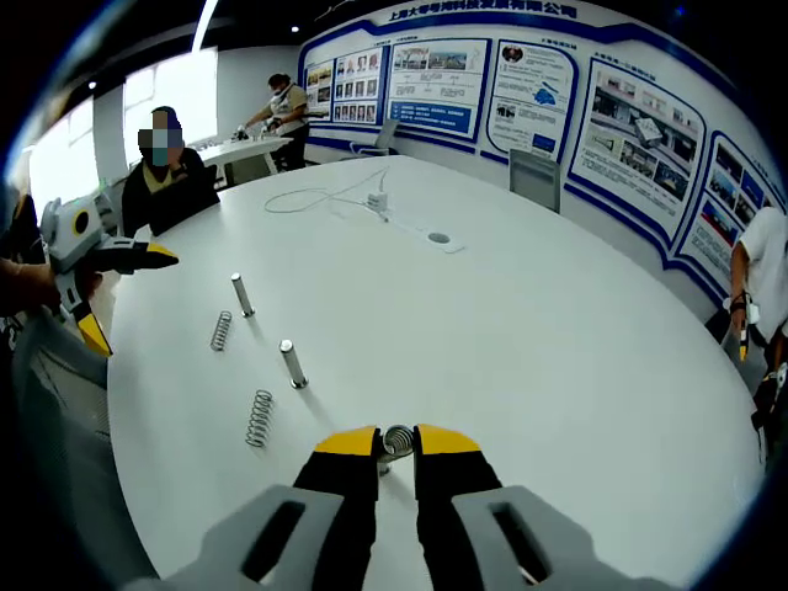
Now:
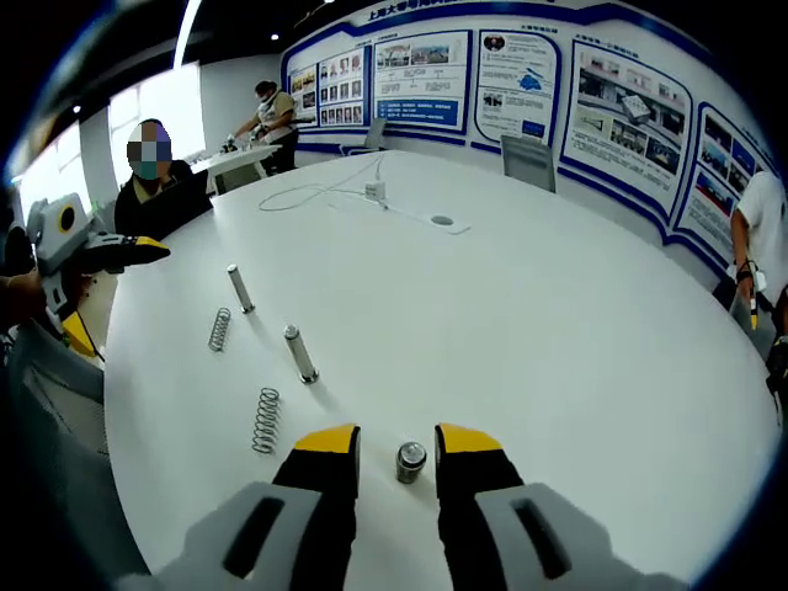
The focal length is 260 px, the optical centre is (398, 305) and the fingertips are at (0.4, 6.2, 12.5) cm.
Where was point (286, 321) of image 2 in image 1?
[282, 330]
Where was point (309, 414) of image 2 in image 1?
[299, 416]
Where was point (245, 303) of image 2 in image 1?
[246, 308]
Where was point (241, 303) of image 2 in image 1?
[242, 307]
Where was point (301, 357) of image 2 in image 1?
[293, 365]
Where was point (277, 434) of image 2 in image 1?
[269, 431]
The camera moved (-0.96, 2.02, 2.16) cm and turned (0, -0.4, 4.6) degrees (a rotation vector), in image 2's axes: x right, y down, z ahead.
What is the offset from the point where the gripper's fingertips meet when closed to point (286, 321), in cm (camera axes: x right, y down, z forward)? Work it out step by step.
Same point in image 1: (282, 330)
Lens distortion: small
Corrected for the turn = (282, 330) rotated by (0, 0.4, -4.6) degrees = (287, 339)
Disparity in y = 339 - 321 = 18 px
Pixels from centre = 339 - 305 = 34 px
Depth = (focal length · move down - pixels from centre · move ahead) / disparity = (260 · 2.02 - 34 · 2.16) / 18 = (525.2 - 73.44) / 18 = 451.76 / 18 = 25.1 cm
Right of the camera ≈ -11.7 cm
Down from the camera ≈ 1.7 cm
Offset = (right, down, depth) - fingertips = (-11.7, 1.7, 25.1) - (0.4, 6.2, 12.5) = (-12.1, -4.5, 12.6) cm
If I closed now, would that point be between the fingertips? no
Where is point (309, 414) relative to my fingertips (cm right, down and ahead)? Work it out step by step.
Same point in image 1: (299, 416)
Lens distortion: too large to triangulate
Depth by eye ≈ 17.9 cm
Right of the camera ≈ -6.9 cm
Down from the camera ≈ 8.4 cm
Offset = (right, down, depth) - fingertips = (-6.9, 8.4, 17.9) - (0.4, 6.2, 12.5) = (-7.3, 2.2, 5.4) cm
If I closed now, would that point be between the fingertips? no
